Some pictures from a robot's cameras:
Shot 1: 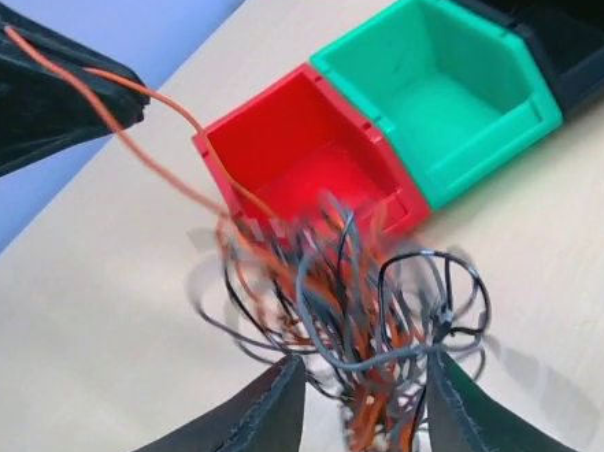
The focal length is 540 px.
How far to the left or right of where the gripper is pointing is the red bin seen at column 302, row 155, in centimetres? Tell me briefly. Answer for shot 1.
Looks like 6.9 centimetres left.
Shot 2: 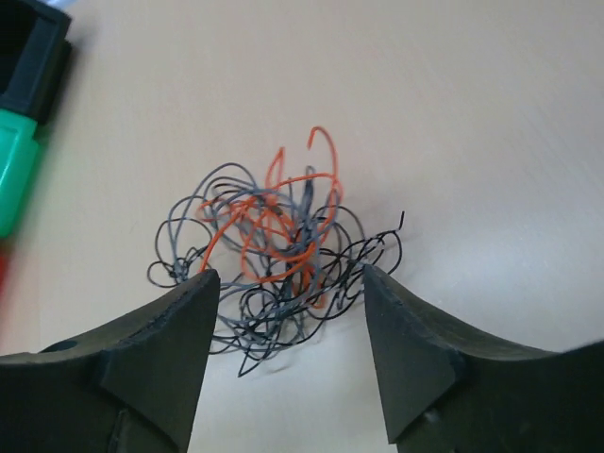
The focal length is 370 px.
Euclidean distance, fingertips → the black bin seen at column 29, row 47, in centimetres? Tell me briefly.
It measures 39.5 centimetres.
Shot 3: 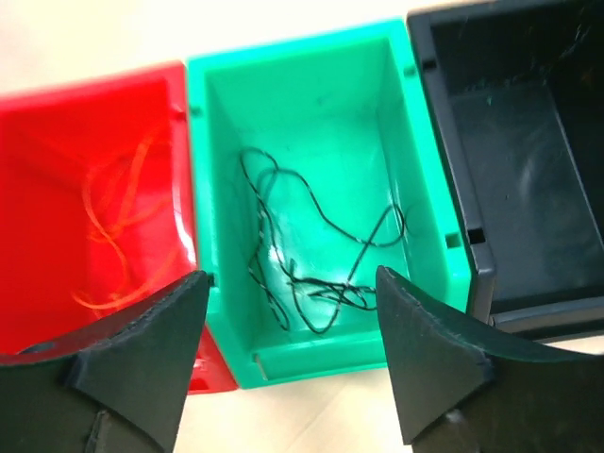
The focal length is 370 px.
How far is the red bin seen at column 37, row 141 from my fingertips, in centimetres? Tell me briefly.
Estimated at 18.4 centimetres.
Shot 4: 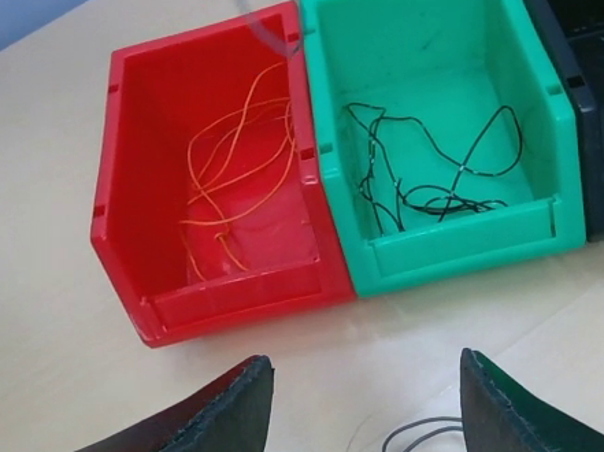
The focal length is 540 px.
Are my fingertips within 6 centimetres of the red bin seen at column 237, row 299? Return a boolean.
false
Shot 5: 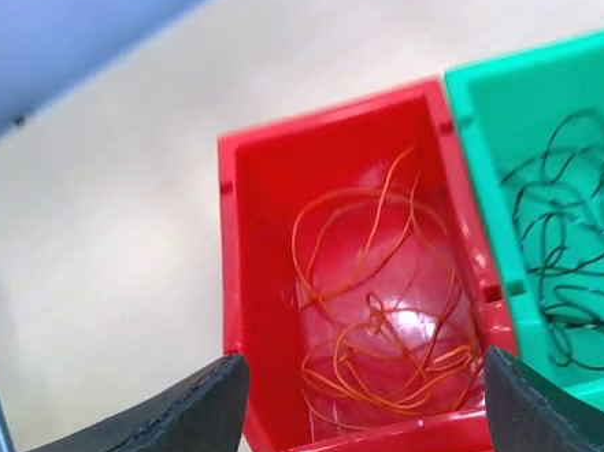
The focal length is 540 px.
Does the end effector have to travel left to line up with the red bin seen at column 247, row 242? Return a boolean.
true
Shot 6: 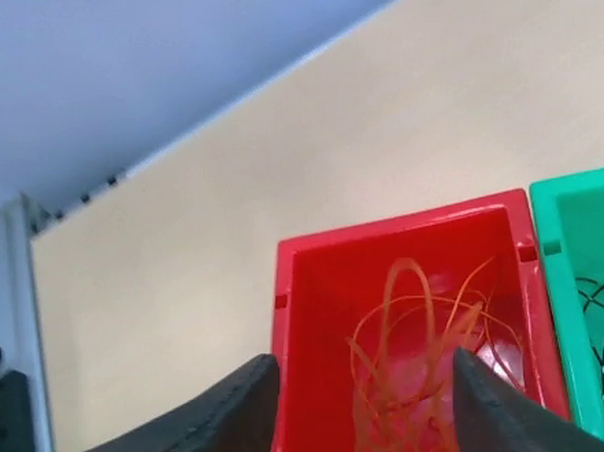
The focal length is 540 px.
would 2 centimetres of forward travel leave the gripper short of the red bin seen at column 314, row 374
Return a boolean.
true
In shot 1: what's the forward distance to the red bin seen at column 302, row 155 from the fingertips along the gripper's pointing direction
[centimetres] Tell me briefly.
Around 34.5 centimetres forward.
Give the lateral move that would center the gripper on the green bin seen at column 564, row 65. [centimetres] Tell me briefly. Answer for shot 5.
9.4 centimetres right, more or less.
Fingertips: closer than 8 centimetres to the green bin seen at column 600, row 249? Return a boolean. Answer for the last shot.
false
